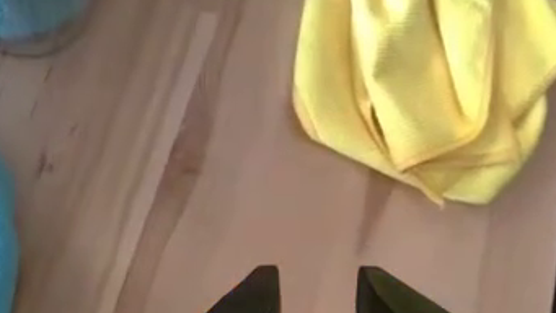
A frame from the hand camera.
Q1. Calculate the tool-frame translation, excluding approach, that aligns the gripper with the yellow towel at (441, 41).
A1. Move 7.8 cm right and 4.0 cm up.

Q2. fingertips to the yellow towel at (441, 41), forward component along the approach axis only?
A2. Close to 19.9 cm.

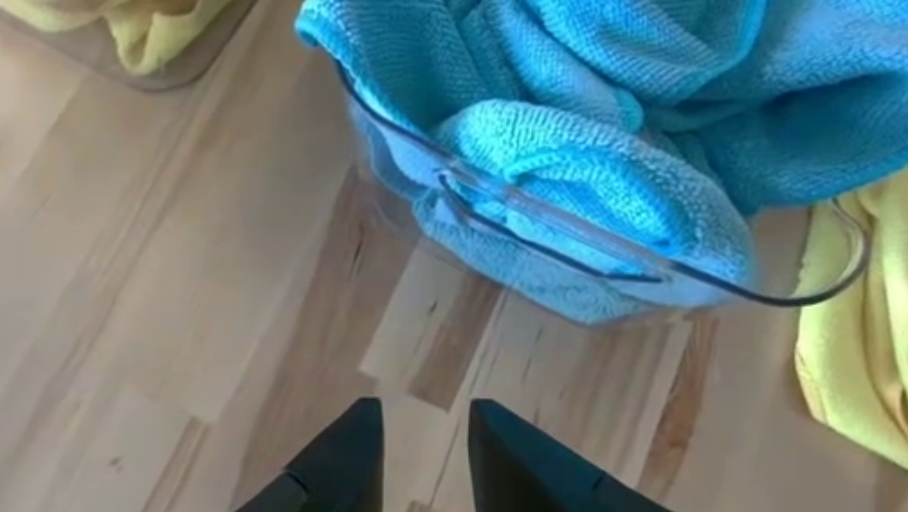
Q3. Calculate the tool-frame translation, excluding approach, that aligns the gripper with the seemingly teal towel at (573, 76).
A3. Move 4.8 cm right and 6.7 cm up.

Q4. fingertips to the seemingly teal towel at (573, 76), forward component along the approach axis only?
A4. Close to 9.3 cm.

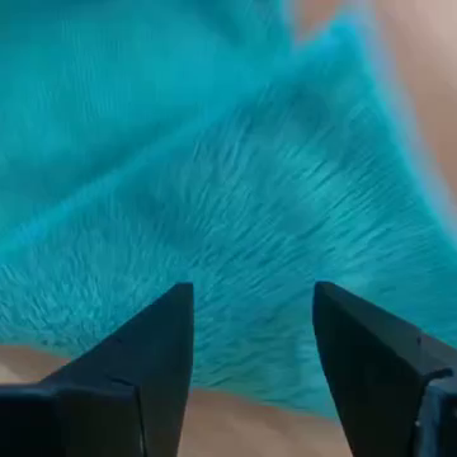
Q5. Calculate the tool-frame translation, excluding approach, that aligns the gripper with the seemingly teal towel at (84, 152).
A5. Move 5.1 cm left and 3.4 cm up.

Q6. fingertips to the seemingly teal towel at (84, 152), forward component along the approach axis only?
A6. Close to 2.8 cm.

